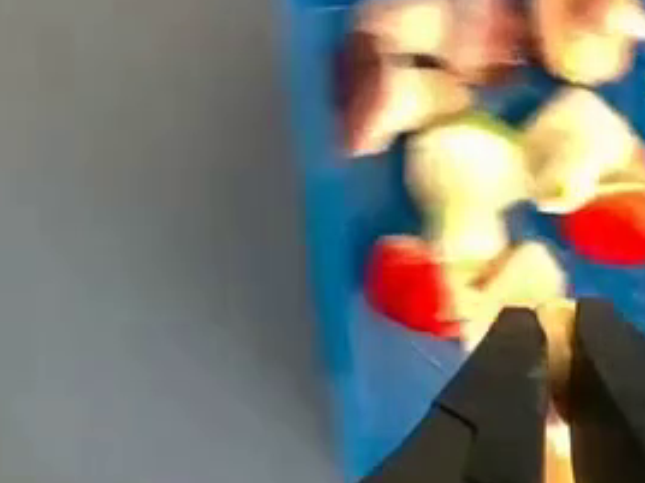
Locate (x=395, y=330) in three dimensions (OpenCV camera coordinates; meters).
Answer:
(0.018, 0.021, 0.188)

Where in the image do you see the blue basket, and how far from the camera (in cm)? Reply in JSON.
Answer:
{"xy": [557, 145], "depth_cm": 17.7}

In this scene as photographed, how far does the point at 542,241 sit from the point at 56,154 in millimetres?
116

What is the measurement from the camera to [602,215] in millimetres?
184

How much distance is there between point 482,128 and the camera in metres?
0.171

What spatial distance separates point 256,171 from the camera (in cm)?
19.5

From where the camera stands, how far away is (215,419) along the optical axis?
0.657ft

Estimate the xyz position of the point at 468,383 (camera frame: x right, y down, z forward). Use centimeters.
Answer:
(1.5, 1.5, 8.0)

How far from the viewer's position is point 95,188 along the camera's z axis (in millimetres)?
189

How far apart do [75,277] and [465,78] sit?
0.326 ft

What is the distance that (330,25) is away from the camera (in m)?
0.174

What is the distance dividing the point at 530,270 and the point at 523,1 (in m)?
0.062

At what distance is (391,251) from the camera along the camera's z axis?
17.2 centimetres

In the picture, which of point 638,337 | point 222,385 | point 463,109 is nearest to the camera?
point 638,337

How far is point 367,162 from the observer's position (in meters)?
0.182

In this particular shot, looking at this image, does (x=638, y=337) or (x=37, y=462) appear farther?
(x=37, y=462)

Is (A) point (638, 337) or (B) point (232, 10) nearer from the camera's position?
(A) point (638, 337)
